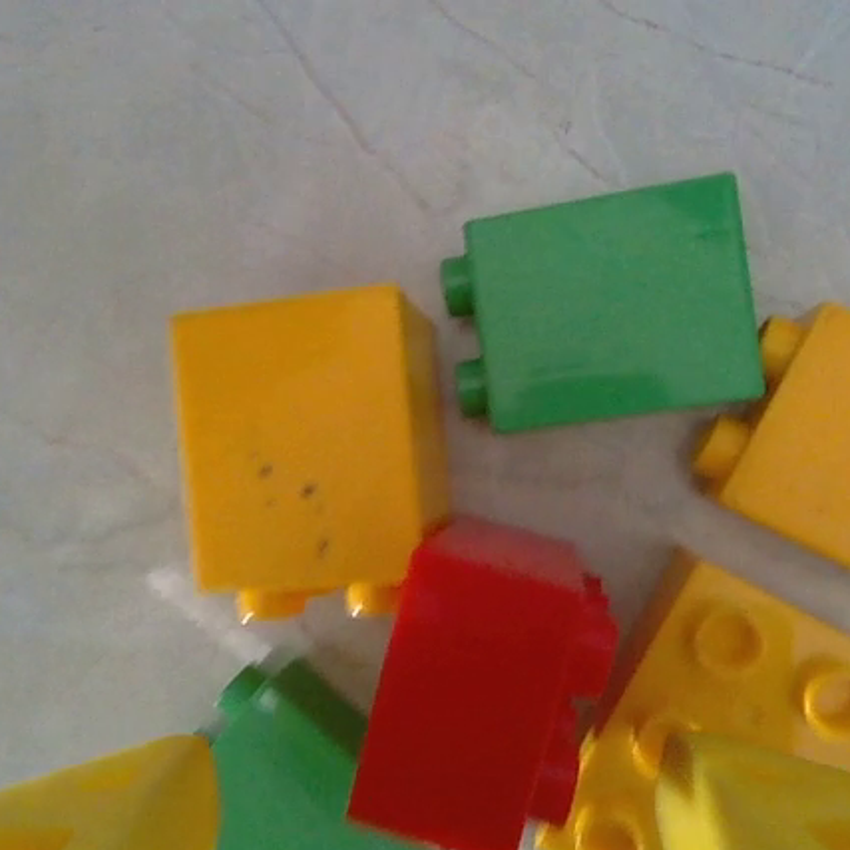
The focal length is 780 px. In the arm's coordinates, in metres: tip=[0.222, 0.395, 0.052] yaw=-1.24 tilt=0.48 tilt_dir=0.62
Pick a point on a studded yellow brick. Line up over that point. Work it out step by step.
Studded yellow brick: pixel (751, 687)
Spot straight below the gripper: (435, 775)
Offset right in the picture ≈ 0.041 m
Offset up in the picture ≈ 0.007 m
Picture right, in the arm's axes = (cos(yaw), sin(yaw)) = (cos(-1.24), sin(-1.24)) = (0.325, -0.946)
Picture up, in the arm's axes = (-sin(yaw), cos(yaw)) = (0.946, 0.325)
Move = offset right * picture right + offset up * picture up = 0.041 * (0.325, -0.946) + 0.007 * (0.946, 0.325) = (0.020, -0.037) m
Target = tip + move = (0.222, 0.395) + (0.020, -0.037) = (0.242, 0.358) m
Length of the move = sqrt(0.020^2 + (-0.037)^2) = 0.042 m
Lined up before the move (within 0.02 m)? 0.042 >= 0.02, so no
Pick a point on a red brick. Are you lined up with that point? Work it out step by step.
Red brick: pixel (482, 687)
Spot straight below the gripper: (435, 775)
Offset right in the picture ≈ 0.007 m
Offset up in the picture ≈ 0.014 m
Picture right, in the arm's axes = (cos(yaw), sin(yaw)) = (cos(-1.24), sin(-1.24)) = (0.325, -0.946)
Picture up, in the arm's axes = (-sin(yaw), cos(yaw)) = (0.946, 0.325)
Move = offset right * picture right + offset up * picture up = 0.007 * (0.325, -0.946) + 0.014 * (0.946, 0.325) = (0.016, -0.002) m
Target = tip + move = (0.222, 0.395) + (0.016, -0.002) = (0.238, 0.393) m
Length of the move = sqrt(0.016^2 + (-0.002)^2) = 0.016 m
Lined up (within 0.02 m)? 0.016 < 0.02, so yes
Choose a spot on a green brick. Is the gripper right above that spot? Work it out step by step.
Green brick: pixel (602, 299)
Spot straight below the gripper: (435, 775)
Offset right in the picture ≈ 0.022 m
Offset up in the picture ≈ 0.060 m
Picture right, in the arm's axes = (cos(yaw), sin(yaw)) = (cos(-1.24), sin(-1.24)) = (0.325, -0.946)
Picture up, in the arm's axes = (-sin(yaw), cos(yaw)) = (0.946, 0.325)
Move = offset right * picture right + offset up * picture up = 0.022 * (0.325, -0.946) + 0.060 * (0.946, 0.325) = (0.064, -0.001) m
Target = tip + move = (0.222, 0.395) + (0.064, -0.001) = (0.286, 0.394) m
Length of the move = sqrt(0.064^2 + (-0.001)^2) = 0.064 m
Lined up (within 0.02 m)? 0.064 >= 0.02, so no
